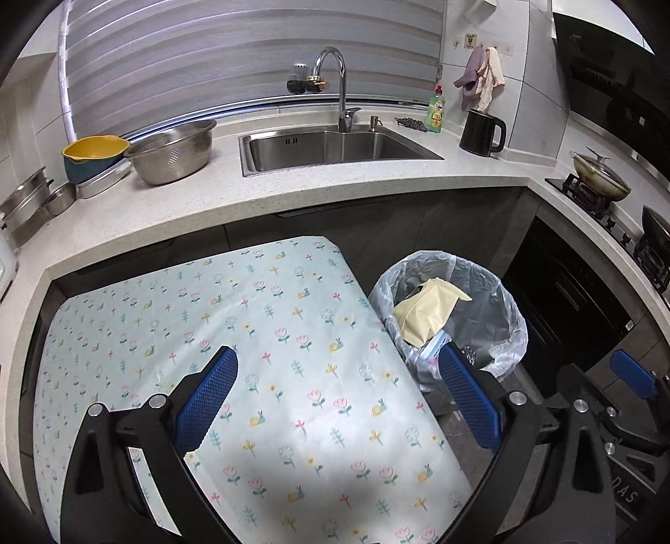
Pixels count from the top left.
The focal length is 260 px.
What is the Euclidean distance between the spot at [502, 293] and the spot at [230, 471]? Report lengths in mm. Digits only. 482
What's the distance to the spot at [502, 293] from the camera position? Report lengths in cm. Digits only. 38.7
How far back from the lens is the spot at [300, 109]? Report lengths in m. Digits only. 0.863
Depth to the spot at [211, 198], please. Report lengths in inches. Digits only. 18.0
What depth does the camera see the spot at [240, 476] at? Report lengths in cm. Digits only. 19.3
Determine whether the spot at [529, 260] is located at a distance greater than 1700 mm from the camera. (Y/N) N.
